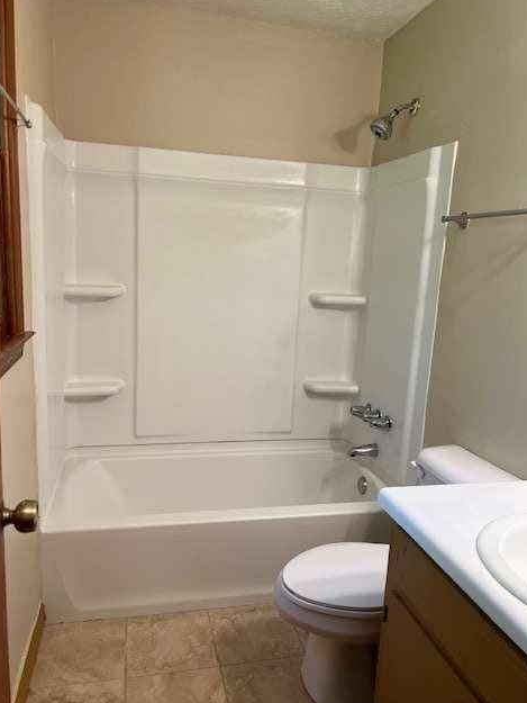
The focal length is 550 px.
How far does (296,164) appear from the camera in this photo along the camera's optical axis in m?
2.56

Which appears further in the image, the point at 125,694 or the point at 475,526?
the point at 125,694

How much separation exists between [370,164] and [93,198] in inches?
52.0

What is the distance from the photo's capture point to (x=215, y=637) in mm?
1924

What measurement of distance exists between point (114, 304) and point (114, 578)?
45.9 inches

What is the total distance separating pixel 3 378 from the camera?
1430mm

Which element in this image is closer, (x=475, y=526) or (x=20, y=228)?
(x=475, y=526)

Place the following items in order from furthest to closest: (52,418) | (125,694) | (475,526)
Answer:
(52,418)
(125,694)
(475,526)

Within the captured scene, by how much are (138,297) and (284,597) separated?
1480 millimetres

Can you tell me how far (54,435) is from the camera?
2133 mm

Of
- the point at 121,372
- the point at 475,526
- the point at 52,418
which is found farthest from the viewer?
the point at 121,372

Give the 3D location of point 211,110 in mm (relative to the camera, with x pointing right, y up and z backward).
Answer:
(-232, 1080, -2454)

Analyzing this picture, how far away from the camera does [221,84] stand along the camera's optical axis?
2.44m

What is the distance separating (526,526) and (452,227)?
1.29m

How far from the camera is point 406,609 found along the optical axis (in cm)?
111

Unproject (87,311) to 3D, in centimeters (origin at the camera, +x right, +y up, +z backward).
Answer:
(-80, 18, -246)

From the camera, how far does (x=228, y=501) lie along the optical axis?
8.79 feet

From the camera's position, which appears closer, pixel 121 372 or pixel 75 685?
pixel 75 685

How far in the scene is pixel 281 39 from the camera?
8.10 ft

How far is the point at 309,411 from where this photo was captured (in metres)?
2.81

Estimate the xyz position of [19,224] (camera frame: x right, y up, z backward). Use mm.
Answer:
(-735, 383, -1645)

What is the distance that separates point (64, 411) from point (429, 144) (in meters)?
1.92

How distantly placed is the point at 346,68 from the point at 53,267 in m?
1.63
